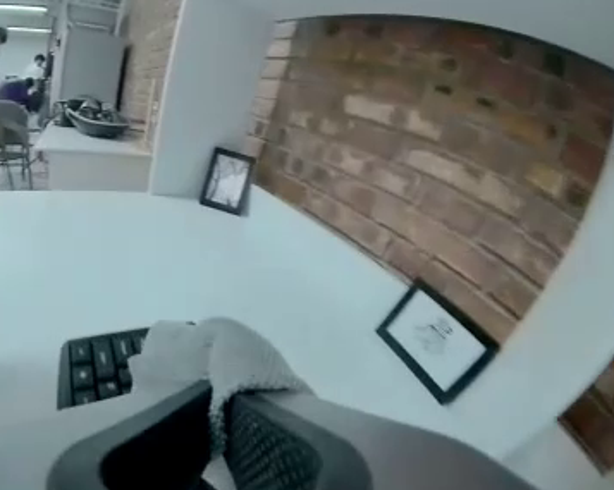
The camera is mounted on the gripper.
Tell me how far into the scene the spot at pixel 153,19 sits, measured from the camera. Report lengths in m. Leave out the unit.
1.275
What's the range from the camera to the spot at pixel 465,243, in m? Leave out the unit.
0.444
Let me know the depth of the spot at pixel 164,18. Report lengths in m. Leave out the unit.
1.170
